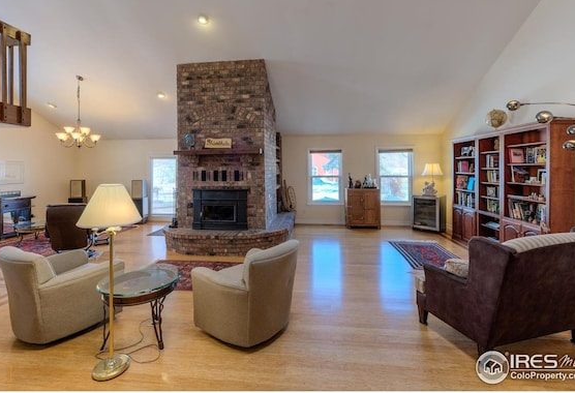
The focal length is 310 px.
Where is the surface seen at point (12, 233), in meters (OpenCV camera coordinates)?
(-6.00, 0.80, 6.35)

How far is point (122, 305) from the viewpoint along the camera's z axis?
2226mm

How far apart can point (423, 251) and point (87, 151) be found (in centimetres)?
933

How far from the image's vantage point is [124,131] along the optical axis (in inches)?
327

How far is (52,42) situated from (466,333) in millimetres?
6891

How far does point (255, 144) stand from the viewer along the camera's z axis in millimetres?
5557

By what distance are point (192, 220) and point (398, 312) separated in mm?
3898

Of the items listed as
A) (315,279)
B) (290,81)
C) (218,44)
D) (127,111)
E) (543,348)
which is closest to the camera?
(543,348)

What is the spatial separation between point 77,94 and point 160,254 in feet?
13.9

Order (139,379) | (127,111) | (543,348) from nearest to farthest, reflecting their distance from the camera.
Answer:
(139,379) → (543,348) → (127,111)

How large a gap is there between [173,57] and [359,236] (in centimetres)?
520

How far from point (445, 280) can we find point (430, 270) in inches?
6.7

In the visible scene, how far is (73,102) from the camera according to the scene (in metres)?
6.84

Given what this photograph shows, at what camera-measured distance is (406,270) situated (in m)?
4.53

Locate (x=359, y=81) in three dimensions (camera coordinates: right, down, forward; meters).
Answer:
(1.36, -2.20, 5.94)

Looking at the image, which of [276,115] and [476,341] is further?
[276,115]

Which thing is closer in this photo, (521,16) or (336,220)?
(521,16)

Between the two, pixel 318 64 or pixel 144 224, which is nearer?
pixel 318 64

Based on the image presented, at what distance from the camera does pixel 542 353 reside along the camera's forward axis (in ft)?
8.15

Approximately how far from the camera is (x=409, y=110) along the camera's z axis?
6.96 metres

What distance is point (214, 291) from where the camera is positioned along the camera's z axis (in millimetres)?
2492

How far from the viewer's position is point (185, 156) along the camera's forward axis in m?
5.68

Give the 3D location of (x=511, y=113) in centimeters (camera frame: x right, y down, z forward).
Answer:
(370, -138, 528)
